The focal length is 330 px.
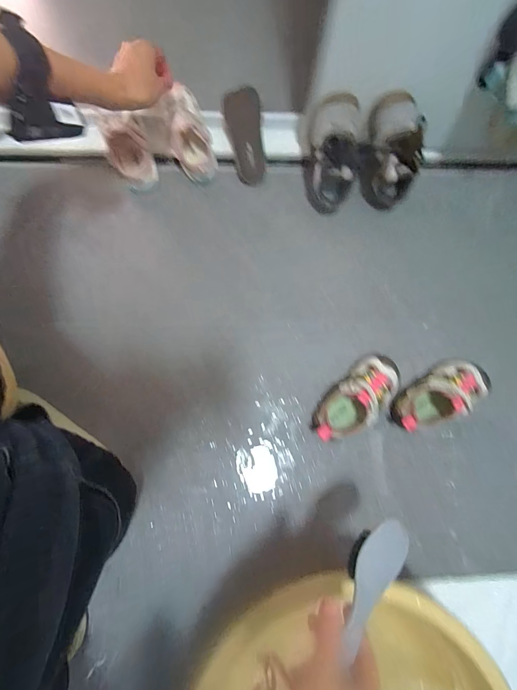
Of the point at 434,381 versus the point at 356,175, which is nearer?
the point at 434,381

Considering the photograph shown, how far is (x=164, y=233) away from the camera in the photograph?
0.587 metres

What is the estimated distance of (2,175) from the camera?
1.919 ft

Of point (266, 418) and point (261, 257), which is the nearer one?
point (266, 418)

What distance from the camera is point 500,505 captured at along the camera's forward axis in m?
0.482

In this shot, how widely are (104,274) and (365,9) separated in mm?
578

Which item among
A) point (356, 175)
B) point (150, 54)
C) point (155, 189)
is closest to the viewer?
point (150, 54)

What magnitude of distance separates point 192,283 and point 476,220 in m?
0.532

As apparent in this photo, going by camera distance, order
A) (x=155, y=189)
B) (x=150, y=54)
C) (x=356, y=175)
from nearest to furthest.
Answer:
1. (x=150, y=54)
2. (x=356, y=175)
3. (x=155, y=189)

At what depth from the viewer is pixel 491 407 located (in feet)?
1.754

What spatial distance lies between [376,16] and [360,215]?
0.935 ft

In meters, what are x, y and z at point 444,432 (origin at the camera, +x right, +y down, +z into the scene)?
(0.297, 0.140, 0.527)

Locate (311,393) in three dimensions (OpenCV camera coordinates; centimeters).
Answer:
(8.5, 7.9, 53.3)

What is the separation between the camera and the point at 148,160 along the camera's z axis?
559 millimetres

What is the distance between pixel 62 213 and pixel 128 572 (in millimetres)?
588

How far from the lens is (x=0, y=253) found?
54.4 cm

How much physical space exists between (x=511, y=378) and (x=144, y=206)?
70.1 centimetres

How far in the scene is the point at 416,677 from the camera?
39.2 cm

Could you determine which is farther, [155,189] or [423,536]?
[155,189]

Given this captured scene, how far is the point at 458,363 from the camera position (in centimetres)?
52.3

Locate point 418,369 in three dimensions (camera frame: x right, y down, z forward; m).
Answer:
(0.265, 0.041, 0.546)

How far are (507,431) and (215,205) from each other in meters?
0.618

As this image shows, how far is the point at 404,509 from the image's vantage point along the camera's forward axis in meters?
0.488
